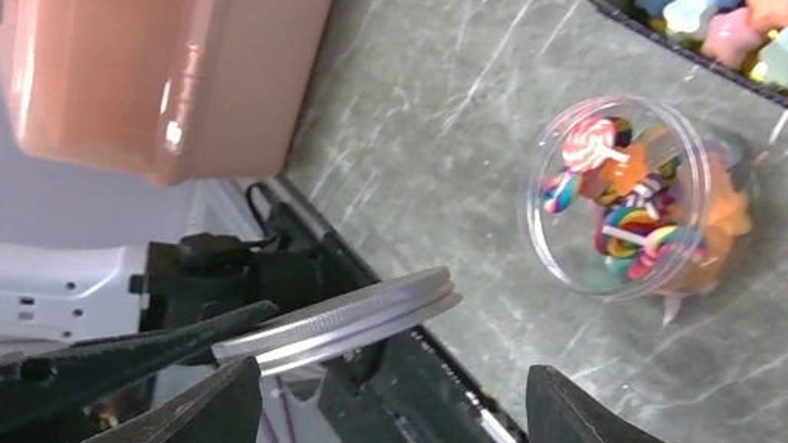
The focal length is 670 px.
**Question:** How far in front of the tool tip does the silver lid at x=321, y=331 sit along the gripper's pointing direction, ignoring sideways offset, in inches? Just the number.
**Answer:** 1.4

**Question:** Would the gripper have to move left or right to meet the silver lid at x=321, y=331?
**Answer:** left

